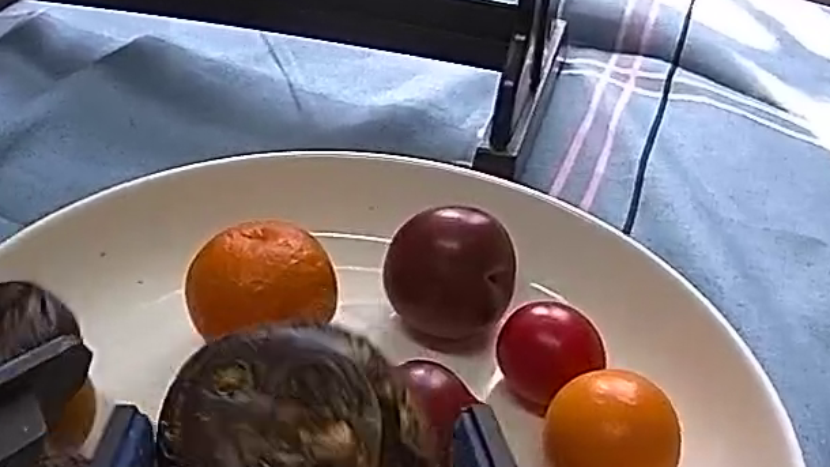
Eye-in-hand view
Input: What does the motion-blurred dark fruit located at 448,262 measure across?
[a] 1.6 inches
[b] 2.9 inches
Output: [a]
Input: What distance is the red tomato located at 546,342 from the camera at?
[a] 14.1 inches
[b] 9.0 inches
Output: [b]
Input: How far is the orange located at 259,274 from me, looking through this camera?
[a] 6.5 inches
[b] 9.4 inches
Output: [b]
